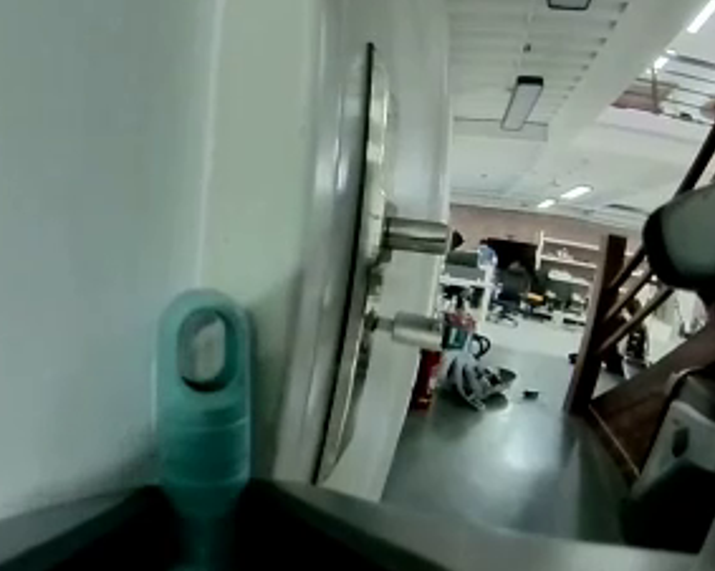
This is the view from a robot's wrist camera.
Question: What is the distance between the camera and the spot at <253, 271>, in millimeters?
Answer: 99

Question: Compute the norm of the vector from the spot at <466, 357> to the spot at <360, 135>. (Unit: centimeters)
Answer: 283

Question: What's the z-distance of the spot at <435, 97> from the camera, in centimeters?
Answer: 87

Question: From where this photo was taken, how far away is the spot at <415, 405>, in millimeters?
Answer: 2502

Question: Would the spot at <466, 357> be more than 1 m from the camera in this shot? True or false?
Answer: true

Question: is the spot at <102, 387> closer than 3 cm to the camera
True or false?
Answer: false

